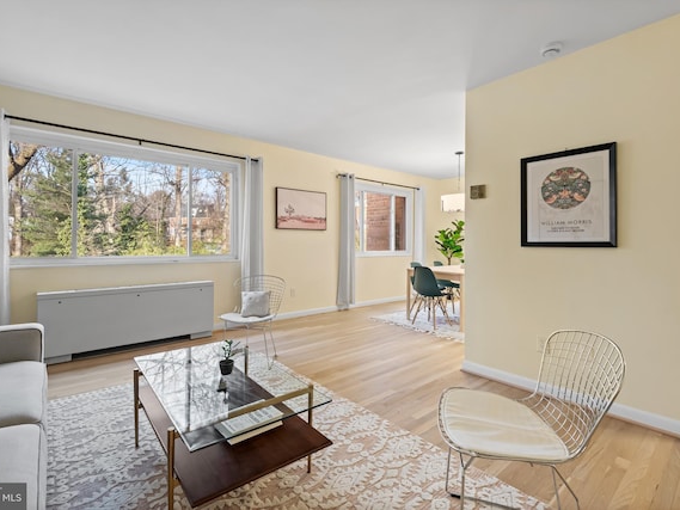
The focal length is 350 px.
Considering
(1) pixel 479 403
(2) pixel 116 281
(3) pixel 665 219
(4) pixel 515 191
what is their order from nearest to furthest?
(1) pixel 479 403
(3) pixel 665 219
(4) pixel 515 191
(2) pixel 116 281

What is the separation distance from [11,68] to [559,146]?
13.8ft

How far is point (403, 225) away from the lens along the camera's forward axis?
6.96 meters

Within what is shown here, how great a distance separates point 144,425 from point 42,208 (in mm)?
2506

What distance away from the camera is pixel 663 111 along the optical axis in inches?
85.2

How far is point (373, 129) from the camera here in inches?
164

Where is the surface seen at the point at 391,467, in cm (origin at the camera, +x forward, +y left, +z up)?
(175, -25, -107)

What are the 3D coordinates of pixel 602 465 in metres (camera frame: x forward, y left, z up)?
(1.82, -1.33, -1.07)

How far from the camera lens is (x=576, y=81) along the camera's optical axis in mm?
2485

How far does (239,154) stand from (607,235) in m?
3.87

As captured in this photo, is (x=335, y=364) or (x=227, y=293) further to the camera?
(x=227, y=293)

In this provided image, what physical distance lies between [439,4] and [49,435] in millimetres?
3313

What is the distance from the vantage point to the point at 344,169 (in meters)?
5.73

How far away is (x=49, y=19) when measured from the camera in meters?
2.06

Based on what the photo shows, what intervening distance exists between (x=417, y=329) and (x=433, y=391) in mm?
1850

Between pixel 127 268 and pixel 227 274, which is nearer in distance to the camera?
pixel 127 268

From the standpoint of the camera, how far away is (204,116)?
3.69 meters

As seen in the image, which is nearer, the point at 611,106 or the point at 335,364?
the point at 611,106

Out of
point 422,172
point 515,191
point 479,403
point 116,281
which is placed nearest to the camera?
point 479,403

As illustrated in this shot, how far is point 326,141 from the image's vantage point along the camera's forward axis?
463cm

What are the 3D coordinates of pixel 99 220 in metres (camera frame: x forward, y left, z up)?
(3.51, 2.51, 0.36)

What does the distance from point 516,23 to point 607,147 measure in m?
1.00

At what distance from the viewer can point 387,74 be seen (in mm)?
2827
